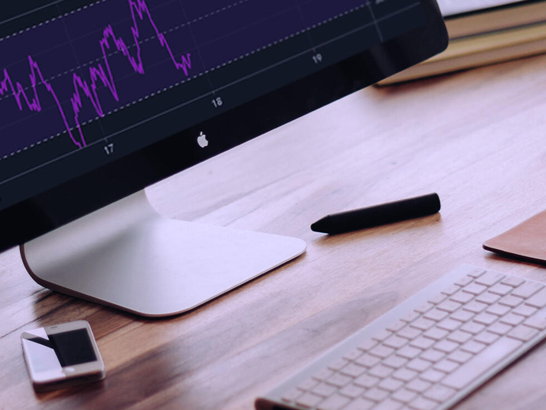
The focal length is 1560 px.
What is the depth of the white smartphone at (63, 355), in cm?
141.4
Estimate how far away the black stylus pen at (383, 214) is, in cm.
156.6
